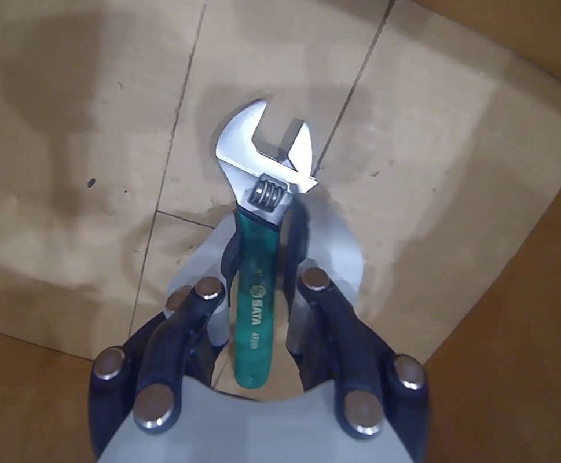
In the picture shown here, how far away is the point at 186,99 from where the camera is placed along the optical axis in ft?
0.342

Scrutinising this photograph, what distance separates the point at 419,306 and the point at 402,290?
1.6 cm

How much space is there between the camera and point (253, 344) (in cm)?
14.2

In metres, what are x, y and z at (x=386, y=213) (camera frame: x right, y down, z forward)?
(0.048, -0.009, 0.127)

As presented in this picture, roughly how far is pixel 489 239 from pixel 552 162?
0.044 meters

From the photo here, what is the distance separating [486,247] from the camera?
0.138 m

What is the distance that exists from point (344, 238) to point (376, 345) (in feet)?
0.124

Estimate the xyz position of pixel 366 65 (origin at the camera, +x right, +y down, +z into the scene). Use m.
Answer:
(0.032, -0.062, 0.100)

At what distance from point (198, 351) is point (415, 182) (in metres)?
0.108

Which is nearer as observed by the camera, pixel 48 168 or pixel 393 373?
pixel 393 373

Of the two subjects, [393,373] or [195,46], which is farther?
[195,46]

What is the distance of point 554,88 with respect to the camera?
0.359 ft

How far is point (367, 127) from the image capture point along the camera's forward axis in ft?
0.362

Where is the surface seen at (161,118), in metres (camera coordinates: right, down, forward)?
(-0.049, -0.046, 0.107)

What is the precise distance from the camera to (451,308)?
0.154m

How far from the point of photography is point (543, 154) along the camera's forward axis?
0.119m

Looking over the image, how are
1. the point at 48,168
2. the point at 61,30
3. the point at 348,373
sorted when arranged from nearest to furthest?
the point at 348,373, the point at 61,30, the point at 48,168

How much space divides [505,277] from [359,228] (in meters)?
0.087

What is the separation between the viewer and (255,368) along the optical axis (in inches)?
5.75

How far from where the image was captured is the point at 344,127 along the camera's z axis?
110 millimetres

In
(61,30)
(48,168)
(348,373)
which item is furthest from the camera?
(48,168)

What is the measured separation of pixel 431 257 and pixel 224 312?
0.349ft

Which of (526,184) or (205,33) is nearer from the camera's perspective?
(205,33)
